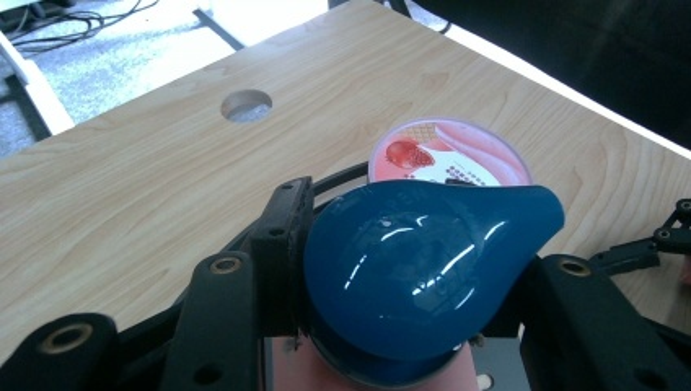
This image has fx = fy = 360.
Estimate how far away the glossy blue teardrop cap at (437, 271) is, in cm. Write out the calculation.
True size ≈ 4.6 cm
Endpoints: (303, 266), (517, 275)
Apparent size = √((517 - 303)² + (275 - 266)²) = 214 px
Depth = focal length × true size / apparent size = 360 × 4.6 / 214 = 7.7 cm
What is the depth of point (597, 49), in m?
0.993
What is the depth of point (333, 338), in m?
0.076
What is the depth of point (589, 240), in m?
0.264
